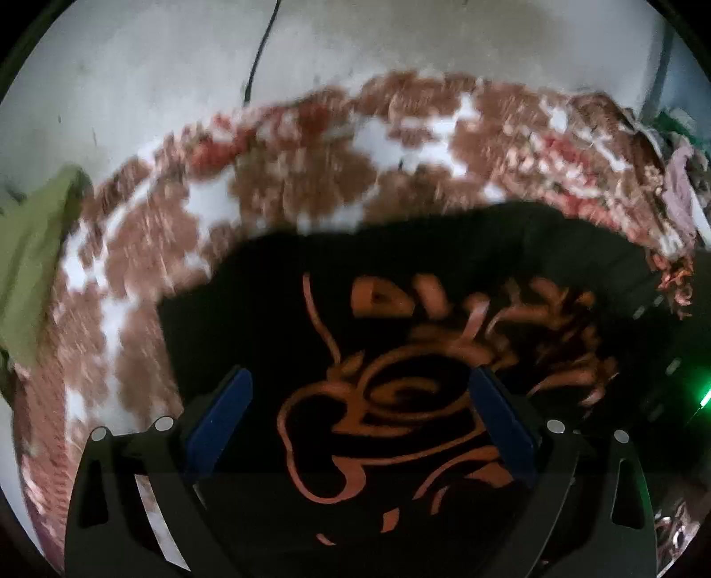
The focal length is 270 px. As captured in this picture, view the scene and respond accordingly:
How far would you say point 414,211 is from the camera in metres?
0.337

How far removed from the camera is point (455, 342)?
0.602ft

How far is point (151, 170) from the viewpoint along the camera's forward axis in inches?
14.21

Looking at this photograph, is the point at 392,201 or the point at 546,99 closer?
the point at 392,201

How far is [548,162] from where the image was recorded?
38.6cm

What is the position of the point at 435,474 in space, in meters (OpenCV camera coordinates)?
(0.051, 0.123, 0.154)

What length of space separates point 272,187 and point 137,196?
0.894ft

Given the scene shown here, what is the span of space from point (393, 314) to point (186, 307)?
0.183 m

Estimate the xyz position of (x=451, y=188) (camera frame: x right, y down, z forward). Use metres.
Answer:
(0.129, -0.151, 0.355)

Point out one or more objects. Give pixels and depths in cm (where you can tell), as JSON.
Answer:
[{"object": "black garment", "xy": [400, 267], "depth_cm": 20.2}, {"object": "dark cable", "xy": [262, 45]}, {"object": "green cloth", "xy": [31, 231]}]

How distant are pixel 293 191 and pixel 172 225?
0.188m

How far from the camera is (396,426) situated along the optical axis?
0.580ft

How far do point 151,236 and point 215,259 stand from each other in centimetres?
14.3

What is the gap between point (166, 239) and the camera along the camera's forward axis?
31.3 centimetres

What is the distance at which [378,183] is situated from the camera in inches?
14.06

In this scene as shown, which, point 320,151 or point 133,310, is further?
point 320,151

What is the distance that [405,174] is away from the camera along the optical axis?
36.3cm

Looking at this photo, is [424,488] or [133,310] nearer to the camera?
[424,488]
